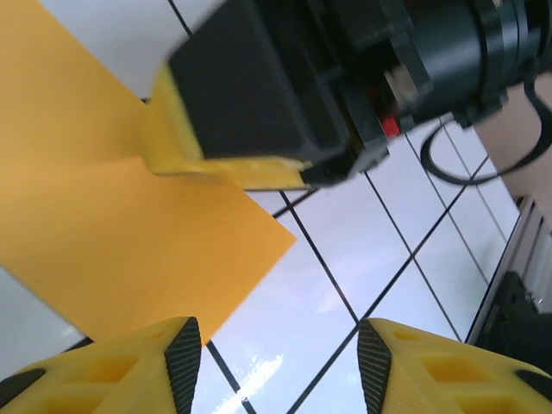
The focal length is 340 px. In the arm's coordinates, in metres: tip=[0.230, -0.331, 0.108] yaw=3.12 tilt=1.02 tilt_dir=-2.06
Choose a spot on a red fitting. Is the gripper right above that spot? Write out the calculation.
Red fitting: pixel (391, 128)
Spot straight below the gripper: (160, 342)
Error right in the picture ~ 0.031 m
Error up in the picture ~ 0.067 m
Picture right, in the arm's axes = (cos(yaw), sin(yaw)) = (cos(3.12), sin(3.12)) = (-1.000, 0.022)
Picture up, in the arm's axes = (-sin(yaw), cos(yaw)) = (-0.022, -1.000)
Move = error right * picture right + error up * picture up = 0.031 * (-1.000, 0.022) + 0.067 * (-0.022, -1.000) = (-0.032, -0.066) m
Target = tip + move = (0.230, -0.331) + (-0.032, -0.066) = (0.198, -0.397) m
Distance to move = sqrt((-0.032)**2 + (-0.066)**2) = 0.073 m
Lined up (within 0.02 m)? 0.073 >= 0.02, so no
